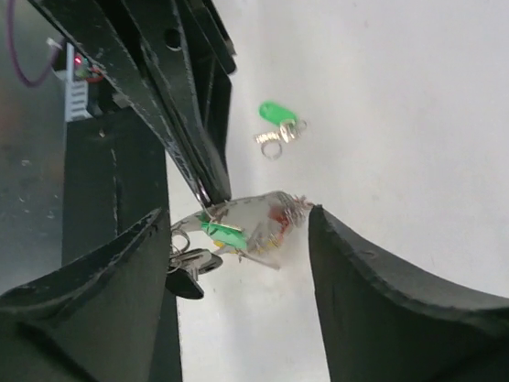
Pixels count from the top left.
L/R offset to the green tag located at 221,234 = Left by 1 centimetre.
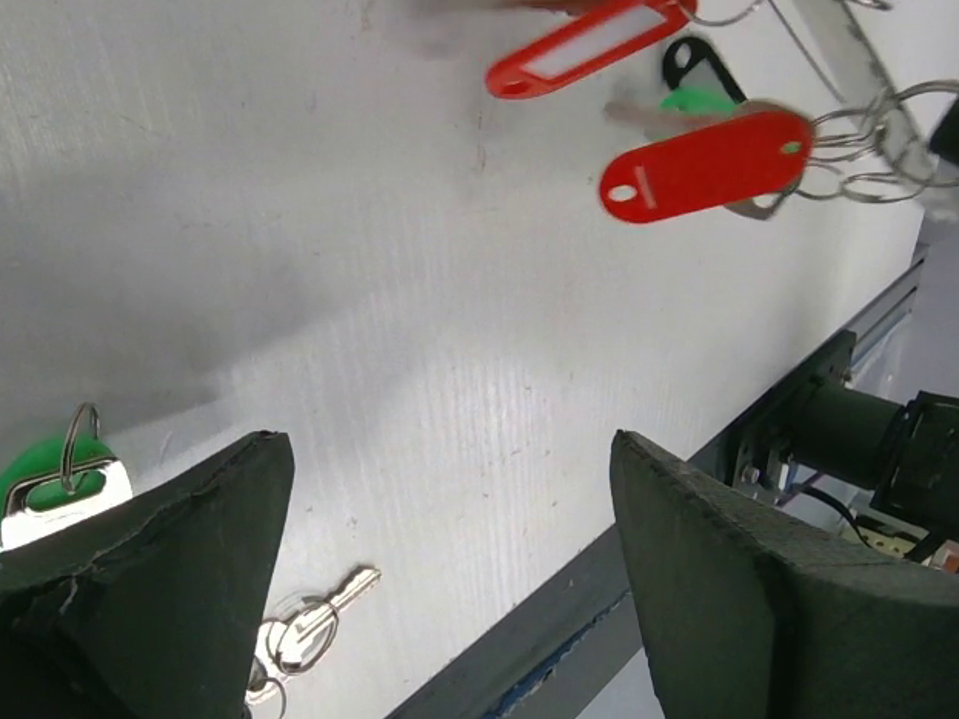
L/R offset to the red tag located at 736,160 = Right by 7 centimetres.
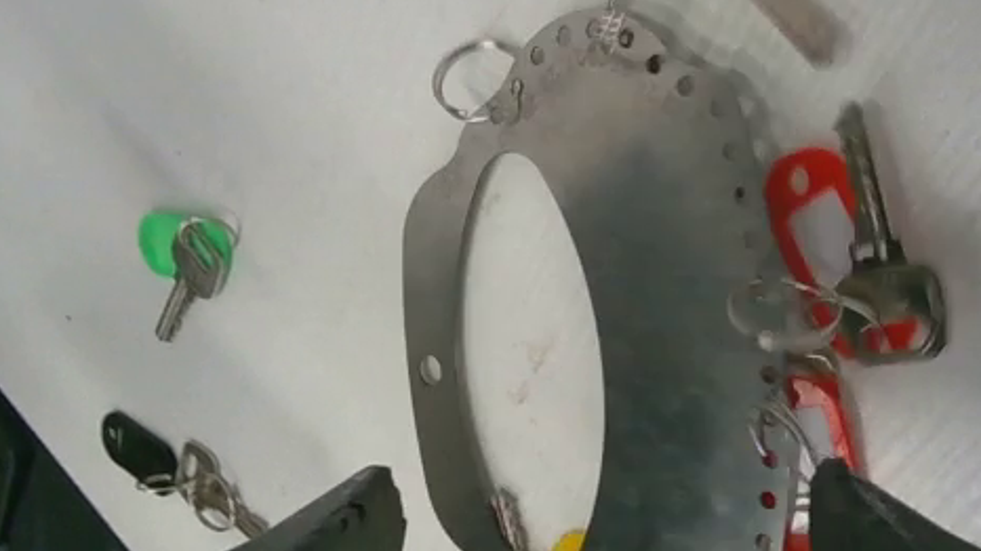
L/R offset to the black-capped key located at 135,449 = Left by 18 centimetres.
